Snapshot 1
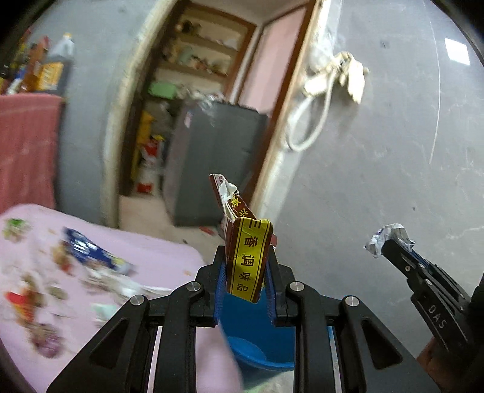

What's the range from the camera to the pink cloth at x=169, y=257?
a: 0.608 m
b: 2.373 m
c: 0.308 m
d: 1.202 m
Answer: c
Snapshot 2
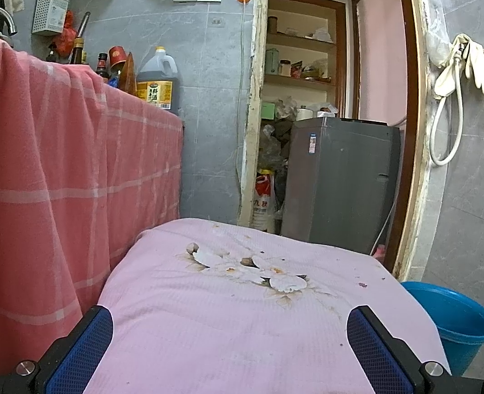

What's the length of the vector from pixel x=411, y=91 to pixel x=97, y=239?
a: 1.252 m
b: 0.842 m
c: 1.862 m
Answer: a
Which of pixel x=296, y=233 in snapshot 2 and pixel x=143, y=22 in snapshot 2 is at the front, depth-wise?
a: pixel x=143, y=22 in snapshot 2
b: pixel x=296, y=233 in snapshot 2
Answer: a
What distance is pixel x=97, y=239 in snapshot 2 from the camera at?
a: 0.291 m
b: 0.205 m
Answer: a
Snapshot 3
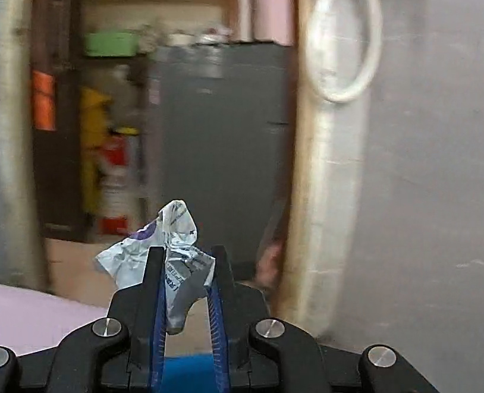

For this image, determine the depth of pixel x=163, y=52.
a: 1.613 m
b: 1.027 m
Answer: b
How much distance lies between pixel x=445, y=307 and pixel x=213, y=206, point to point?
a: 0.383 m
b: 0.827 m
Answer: b
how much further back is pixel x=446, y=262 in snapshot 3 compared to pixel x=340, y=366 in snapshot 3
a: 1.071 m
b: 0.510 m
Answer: b
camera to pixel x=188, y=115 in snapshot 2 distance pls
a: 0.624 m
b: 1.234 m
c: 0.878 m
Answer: c
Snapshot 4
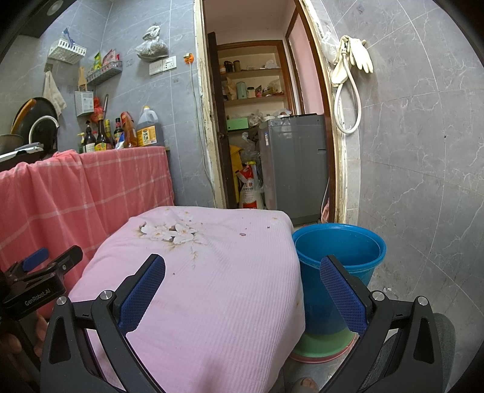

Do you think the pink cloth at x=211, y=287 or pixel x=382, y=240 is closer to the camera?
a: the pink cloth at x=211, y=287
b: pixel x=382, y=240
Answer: a
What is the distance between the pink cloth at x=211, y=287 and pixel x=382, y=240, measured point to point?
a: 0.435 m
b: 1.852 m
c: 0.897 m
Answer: a
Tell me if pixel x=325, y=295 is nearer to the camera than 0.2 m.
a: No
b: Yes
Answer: a
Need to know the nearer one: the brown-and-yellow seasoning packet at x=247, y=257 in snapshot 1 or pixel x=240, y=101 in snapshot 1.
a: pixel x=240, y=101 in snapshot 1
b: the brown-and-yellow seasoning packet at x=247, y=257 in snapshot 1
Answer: b
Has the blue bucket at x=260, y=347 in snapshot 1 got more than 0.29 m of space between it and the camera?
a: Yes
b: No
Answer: a
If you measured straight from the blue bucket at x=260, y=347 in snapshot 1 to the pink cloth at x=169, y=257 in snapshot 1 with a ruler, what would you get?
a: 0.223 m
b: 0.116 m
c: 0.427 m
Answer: c
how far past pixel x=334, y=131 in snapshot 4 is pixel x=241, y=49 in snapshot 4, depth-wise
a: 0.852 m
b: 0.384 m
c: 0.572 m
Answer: a
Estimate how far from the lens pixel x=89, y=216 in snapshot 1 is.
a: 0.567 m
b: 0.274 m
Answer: a
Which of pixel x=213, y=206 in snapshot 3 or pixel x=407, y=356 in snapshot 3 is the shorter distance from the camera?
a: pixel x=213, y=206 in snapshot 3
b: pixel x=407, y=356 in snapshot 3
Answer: b
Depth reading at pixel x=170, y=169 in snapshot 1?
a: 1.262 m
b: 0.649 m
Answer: a
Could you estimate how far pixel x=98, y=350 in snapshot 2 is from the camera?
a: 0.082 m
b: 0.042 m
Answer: a
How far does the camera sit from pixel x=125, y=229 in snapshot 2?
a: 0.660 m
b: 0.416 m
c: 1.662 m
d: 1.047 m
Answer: b
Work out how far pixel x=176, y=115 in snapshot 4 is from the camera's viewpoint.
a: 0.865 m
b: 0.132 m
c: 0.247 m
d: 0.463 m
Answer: a
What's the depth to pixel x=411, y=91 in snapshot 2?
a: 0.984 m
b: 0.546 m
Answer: a
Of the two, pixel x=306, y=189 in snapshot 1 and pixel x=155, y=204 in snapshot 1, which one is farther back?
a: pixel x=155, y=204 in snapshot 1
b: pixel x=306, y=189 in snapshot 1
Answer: a
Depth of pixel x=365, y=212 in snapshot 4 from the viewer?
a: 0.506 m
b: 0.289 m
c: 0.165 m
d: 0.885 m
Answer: d
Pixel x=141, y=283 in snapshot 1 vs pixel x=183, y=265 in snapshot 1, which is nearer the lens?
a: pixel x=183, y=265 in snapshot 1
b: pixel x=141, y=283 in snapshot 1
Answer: b
